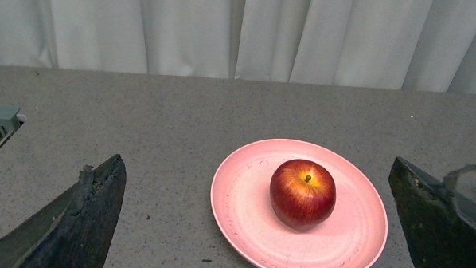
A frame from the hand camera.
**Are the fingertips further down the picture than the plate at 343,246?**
No.

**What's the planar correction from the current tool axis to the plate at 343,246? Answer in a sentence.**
Go 13.3 cm to the right and 27.0 cm down.

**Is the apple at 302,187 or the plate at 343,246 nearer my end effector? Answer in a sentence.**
The apple is closer.

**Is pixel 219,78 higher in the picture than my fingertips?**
Yes.

